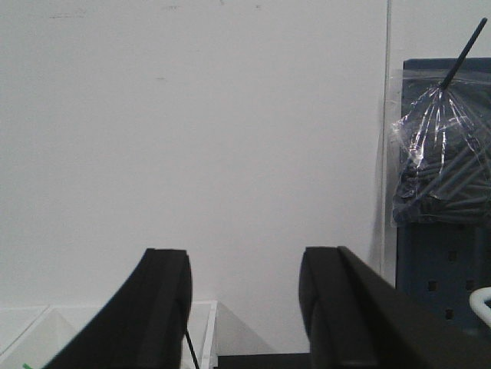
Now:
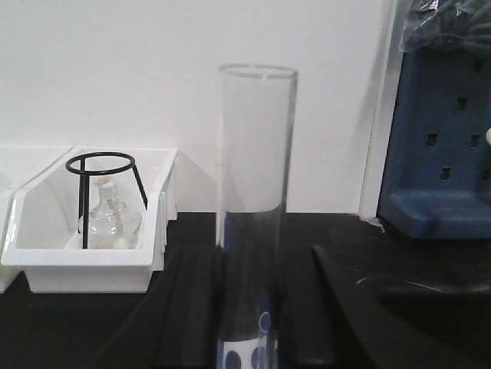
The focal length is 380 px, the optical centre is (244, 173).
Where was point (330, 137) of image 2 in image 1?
hidden
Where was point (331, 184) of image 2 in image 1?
hidden
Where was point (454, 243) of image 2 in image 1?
out of view
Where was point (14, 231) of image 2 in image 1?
out of view
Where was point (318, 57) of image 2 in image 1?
[328, 222]
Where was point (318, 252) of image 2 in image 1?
on the gripper
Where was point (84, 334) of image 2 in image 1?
out of view
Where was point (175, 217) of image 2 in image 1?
[217, 364]
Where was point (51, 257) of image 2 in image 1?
out of view
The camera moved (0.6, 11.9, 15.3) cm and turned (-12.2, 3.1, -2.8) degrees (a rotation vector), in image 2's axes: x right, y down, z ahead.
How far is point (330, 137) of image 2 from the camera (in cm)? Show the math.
Match in image 1: hidden, so can't triangulate
Estimated depth ≈ 61.6 cm
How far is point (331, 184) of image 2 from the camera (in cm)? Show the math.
Match in image 1: hidden, so can't triangulate
Estimated depth ≈ 64.4 cm
